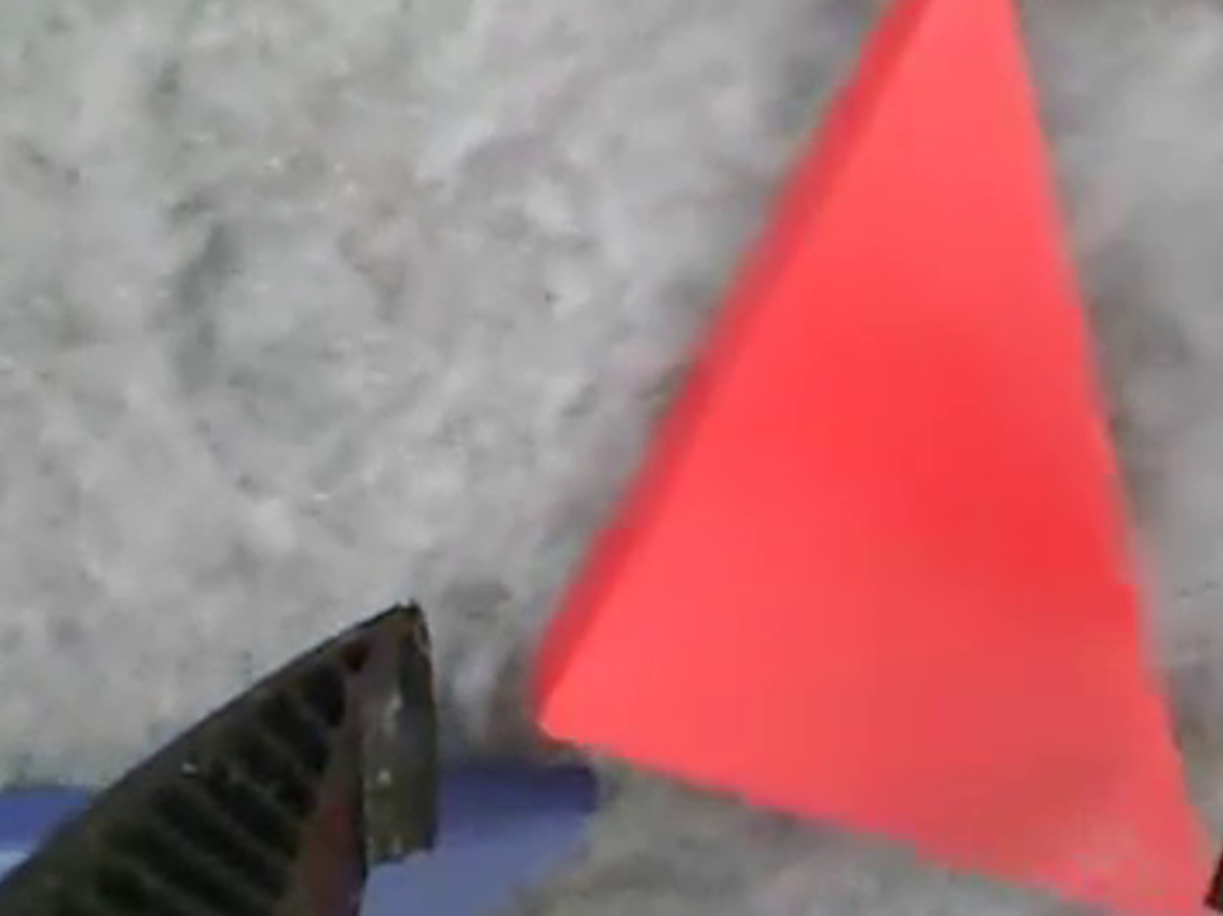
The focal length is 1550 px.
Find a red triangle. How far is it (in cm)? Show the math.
Position in the image: (855, 610)
Edges: (612, 526), (1101, 416)
Size in pixels = √((1101 − 612)² + (526 − 416)²) = 501 px
Actual size ≈ 3.8 cm
Distance = focal length × actual size / size in pixels = 1550 × 3.8 / 501 = 11.8 cm
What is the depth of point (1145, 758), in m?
0.130
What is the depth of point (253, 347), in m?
0.120
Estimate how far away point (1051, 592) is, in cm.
12.3
